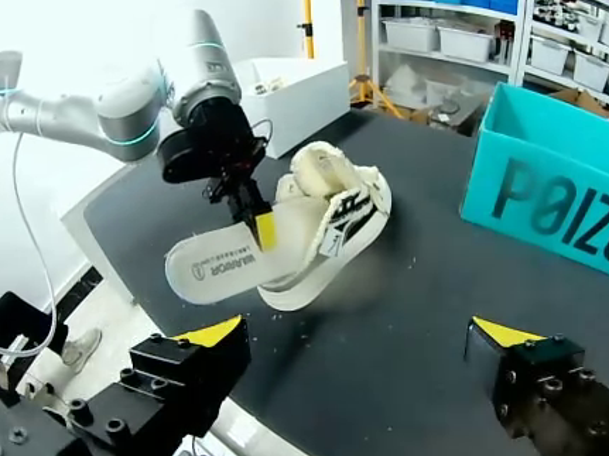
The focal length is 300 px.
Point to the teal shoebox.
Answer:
(585,188)

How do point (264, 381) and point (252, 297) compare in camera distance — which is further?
point (252, 297)

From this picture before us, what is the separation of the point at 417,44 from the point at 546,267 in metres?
2.27

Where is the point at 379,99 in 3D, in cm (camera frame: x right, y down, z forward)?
(62.7, -113.6, 238.9)

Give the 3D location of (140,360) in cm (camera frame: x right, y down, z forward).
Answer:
(-4.9, 3.7, 7.0)

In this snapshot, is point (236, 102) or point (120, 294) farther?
point (120, 294)

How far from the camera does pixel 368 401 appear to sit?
257 millimetres

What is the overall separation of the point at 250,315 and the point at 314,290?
87 mm

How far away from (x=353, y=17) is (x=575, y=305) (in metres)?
2.58

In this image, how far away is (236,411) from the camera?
0.89 m

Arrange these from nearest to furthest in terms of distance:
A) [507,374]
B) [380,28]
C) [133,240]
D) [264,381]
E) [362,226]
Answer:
[507,374], [264,381], [362,226], [133,240], [380,28]

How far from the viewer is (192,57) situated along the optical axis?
1.044 feet

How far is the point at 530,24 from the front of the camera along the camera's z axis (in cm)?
122.1

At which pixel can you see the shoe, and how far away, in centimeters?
(331, 216), 32.5 centimeters

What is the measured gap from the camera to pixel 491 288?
12.51 inches

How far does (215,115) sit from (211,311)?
240 millimetres

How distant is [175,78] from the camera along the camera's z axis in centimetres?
32.0

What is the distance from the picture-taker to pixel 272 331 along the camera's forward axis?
0.34 metres

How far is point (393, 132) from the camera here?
0.64 m
